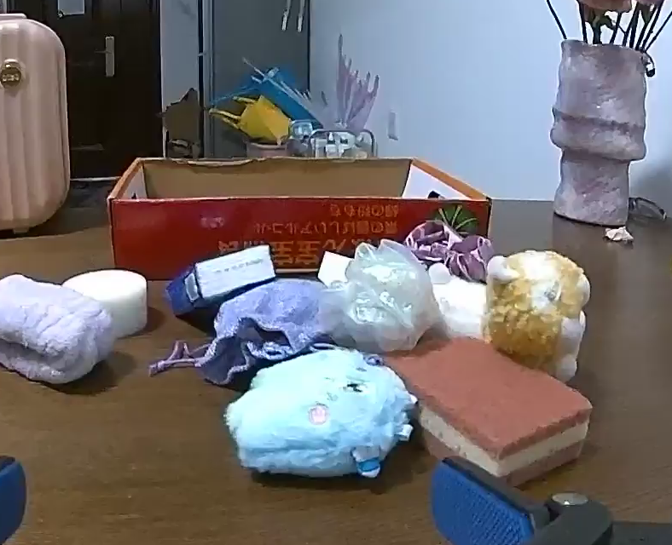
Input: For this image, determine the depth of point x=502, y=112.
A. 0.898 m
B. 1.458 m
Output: B.
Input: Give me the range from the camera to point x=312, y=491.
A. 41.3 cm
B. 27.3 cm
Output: B.
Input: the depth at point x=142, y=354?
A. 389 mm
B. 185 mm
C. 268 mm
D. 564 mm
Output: A.
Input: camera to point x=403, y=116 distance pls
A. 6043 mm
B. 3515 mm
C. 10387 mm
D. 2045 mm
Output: D.
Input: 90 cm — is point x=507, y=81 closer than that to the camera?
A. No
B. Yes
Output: A.
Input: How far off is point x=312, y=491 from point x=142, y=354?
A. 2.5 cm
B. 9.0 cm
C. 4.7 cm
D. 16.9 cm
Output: D.
